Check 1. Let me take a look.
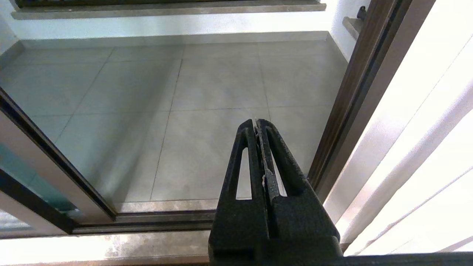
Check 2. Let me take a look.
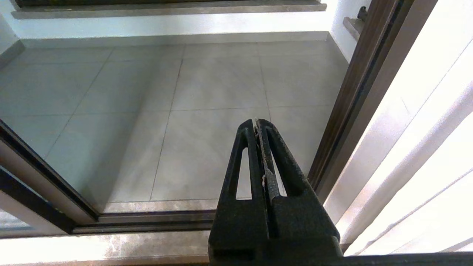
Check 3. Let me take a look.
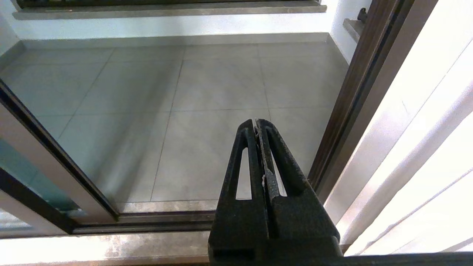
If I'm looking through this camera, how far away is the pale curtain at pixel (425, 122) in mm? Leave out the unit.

338

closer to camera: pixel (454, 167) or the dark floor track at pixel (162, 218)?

pixel (454, 167)

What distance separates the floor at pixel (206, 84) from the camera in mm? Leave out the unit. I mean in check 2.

1505

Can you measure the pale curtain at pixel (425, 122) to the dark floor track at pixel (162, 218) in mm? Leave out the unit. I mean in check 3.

930

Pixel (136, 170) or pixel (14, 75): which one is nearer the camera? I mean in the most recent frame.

pixel (136, 170)

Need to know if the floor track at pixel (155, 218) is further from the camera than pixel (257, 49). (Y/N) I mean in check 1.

N.

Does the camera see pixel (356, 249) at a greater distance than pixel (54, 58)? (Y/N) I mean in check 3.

N.

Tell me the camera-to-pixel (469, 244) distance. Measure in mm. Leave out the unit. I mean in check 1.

321

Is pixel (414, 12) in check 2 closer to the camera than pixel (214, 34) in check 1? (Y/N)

Y.

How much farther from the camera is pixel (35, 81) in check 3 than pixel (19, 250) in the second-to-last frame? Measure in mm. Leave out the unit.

666

